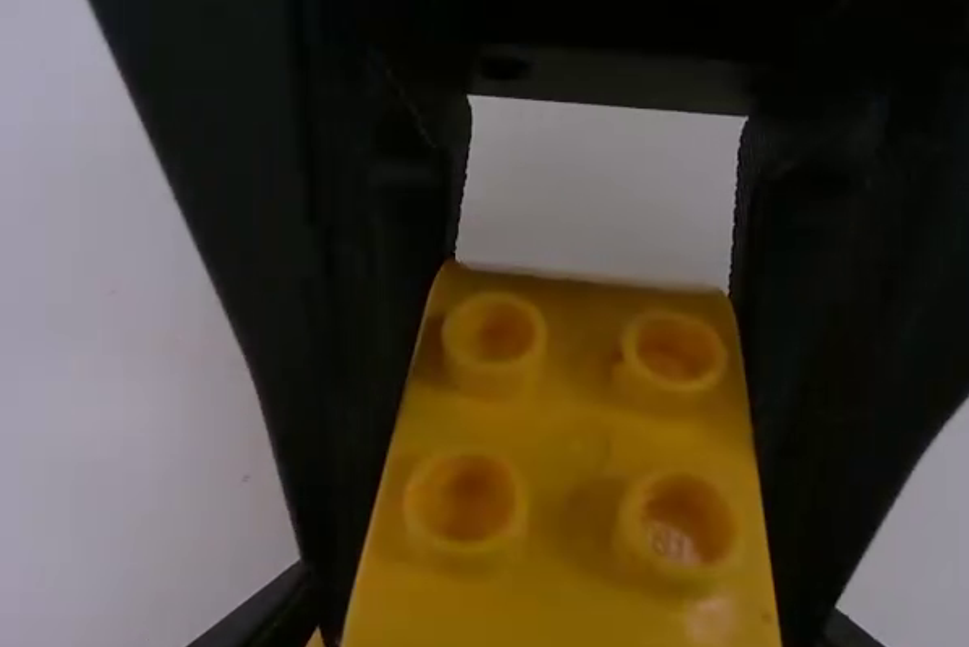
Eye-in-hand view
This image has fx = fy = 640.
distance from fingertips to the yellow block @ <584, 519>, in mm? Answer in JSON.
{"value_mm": 46}
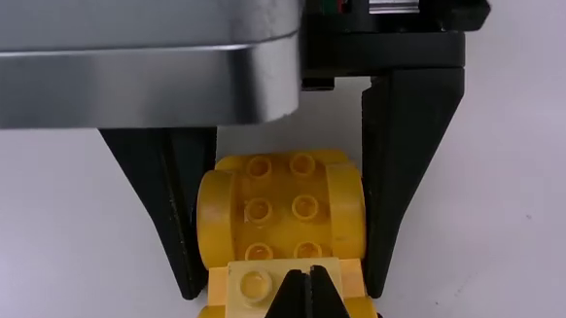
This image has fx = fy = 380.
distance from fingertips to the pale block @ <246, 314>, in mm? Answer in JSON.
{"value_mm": 18}
